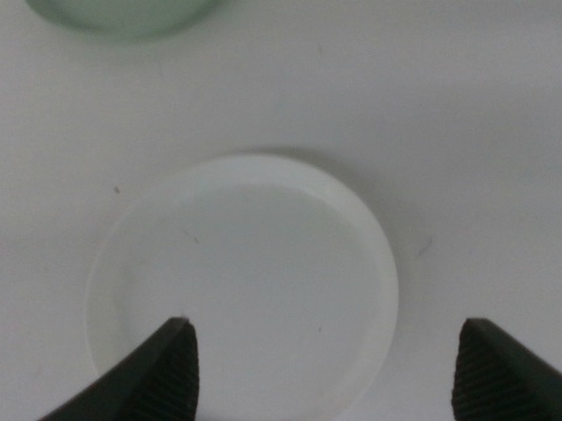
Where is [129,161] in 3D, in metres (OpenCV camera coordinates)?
(-0.108, -0.035, 0.393)

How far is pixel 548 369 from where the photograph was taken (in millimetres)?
92

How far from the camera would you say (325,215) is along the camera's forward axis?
0.35 m

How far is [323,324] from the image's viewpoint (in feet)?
1.06

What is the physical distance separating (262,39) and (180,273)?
201mm

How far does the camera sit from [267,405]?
0.31m

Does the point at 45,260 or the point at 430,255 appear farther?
the point at 45,260

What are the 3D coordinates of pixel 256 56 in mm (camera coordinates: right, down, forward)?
(-19, -119, 426)

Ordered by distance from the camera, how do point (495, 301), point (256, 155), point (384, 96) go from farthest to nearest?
point (384, 96), point (256, 155), point (495, 301)

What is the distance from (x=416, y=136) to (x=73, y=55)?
279 mm

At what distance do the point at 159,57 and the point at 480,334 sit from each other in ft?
1.26

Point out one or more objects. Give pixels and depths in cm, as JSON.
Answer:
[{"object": "white bowl", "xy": [243, 288], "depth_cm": 33.9}]

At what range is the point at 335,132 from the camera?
38.7 centimetres

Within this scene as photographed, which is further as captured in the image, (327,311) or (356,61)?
(356,61)

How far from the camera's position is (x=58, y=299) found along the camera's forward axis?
1.154ft

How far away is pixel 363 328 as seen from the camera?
0.32m

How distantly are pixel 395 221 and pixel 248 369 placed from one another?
0.426 feet

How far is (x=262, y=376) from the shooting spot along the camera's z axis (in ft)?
1.03
